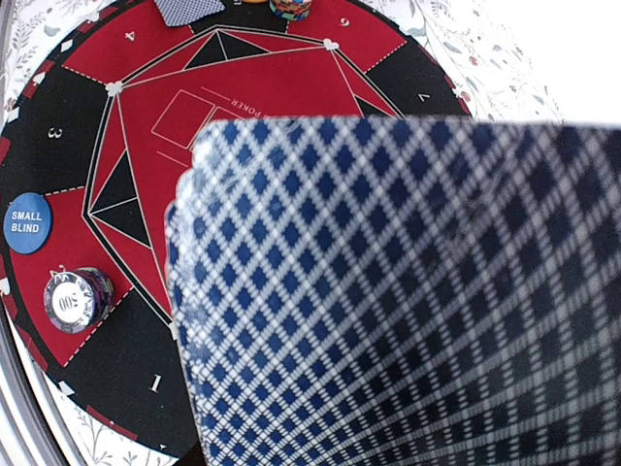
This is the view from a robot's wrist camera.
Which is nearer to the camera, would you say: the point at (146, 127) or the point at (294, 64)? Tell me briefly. The point at (146, 127) is nearer.
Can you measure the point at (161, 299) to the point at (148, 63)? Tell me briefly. It comes to 20.1 cm.
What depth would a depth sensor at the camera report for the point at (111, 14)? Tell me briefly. The point at (111, 14) sits about 23.8 cm away.
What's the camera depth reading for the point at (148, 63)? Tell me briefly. The camera is 24.2 cm from the point at (148, 63).
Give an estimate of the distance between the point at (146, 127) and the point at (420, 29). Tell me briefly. 33.1 cm or so.
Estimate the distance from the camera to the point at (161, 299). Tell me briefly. Roughly 21.5 cm.
